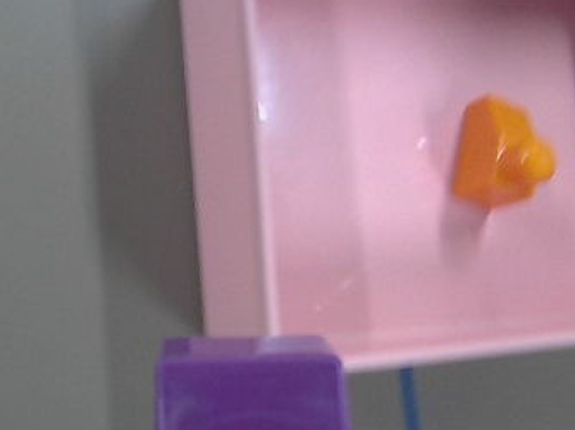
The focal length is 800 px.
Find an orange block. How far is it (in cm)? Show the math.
Location: (505, 159)
Edges: (500, 205), (514, 105)
Apparent span = √((514 − 500)² + (205 − 105)²) = 101 px
Actual span ≈ 6.0 cm
Distance from the camera = focal length × actual span ÷ apparent span = 800 × 6.0 ÷ 101 = 47.5 cm
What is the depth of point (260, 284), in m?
0.366
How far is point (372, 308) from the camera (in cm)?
46.7
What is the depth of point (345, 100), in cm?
47.3
